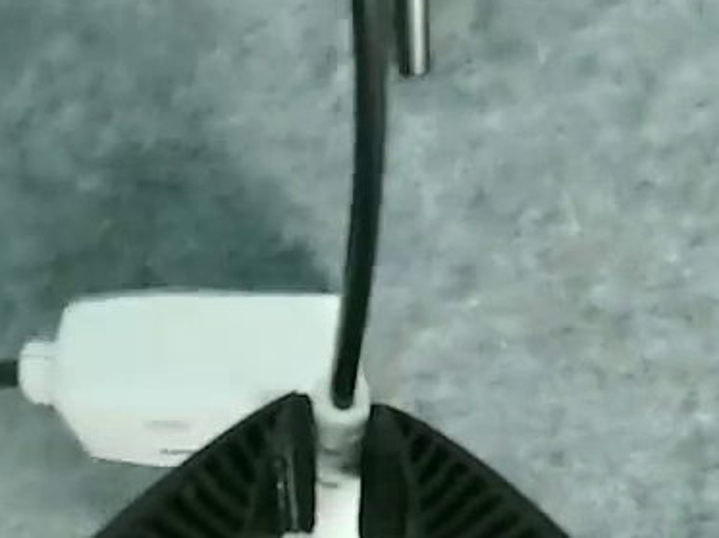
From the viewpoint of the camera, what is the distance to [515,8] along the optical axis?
0.136 m

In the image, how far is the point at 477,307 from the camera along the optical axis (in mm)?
152

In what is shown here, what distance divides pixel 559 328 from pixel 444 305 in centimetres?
2.1

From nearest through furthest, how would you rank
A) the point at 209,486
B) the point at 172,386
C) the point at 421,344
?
the point at 209,486 < the point at 172,386 < the point at 421,344

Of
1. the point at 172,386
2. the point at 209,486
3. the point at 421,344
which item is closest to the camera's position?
the point at 209,486

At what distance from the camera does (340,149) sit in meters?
0.149

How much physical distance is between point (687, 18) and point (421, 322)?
0.067 meters

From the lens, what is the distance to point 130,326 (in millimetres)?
143

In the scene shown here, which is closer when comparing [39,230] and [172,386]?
[172,386]

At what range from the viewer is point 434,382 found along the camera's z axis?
159 mm

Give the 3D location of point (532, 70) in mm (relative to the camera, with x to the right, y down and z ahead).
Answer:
(28, -32, 137)

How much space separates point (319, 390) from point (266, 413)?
0.011m

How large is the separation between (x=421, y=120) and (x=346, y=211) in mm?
21

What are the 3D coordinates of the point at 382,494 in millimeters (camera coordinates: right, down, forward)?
(3, 29, 112)

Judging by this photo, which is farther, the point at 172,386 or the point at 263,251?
the point at 263,251

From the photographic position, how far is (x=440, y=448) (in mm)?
114

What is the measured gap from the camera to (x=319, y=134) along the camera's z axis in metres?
0.149

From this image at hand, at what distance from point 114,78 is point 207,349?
52mm

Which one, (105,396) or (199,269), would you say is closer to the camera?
(105,396)

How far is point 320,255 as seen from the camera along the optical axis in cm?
15.6

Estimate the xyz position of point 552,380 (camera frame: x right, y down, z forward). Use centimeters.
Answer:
(3.4, 2.0, 15.3)

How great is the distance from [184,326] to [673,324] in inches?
3.18

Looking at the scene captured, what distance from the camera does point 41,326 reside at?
172 millimetres
